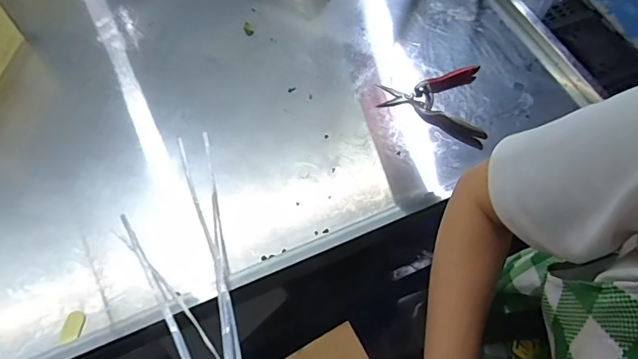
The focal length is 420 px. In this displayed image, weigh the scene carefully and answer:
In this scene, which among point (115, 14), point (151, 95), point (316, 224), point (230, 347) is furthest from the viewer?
point (115, 14)

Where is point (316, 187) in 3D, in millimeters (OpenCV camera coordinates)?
(-4, 11, 578)

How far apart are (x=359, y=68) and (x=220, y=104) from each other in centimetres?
23.1

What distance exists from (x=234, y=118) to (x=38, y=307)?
0.345m

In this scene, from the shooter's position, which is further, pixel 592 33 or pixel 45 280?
pixel 592 33

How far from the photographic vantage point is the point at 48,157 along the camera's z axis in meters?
0.603

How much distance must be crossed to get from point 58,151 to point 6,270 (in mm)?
177

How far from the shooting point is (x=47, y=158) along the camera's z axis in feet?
1.980

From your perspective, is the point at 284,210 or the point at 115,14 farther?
the point at 115,14

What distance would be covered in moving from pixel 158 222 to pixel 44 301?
0.505 ft

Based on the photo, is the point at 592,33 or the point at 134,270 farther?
the point at 592,33

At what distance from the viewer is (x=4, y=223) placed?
55.3 cm

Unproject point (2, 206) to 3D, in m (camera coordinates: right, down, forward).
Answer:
(-0.427, 0.036, 0.564)

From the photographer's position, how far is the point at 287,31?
28.42 inches

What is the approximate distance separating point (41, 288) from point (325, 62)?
512mm

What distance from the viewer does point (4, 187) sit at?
0.580 meters

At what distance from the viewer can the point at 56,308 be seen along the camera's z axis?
0.490m

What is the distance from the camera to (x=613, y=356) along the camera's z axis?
8.99 inches

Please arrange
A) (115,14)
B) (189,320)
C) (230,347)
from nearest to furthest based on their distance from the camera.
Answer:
(230,347)
(189,320)
(115,14)

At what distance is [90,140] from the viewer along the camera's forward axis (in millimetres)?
614

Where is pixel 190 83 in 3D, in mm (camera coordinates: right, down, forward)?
(-200, -150, 653)

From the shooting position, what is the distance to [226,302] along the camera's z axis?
0.453 metres
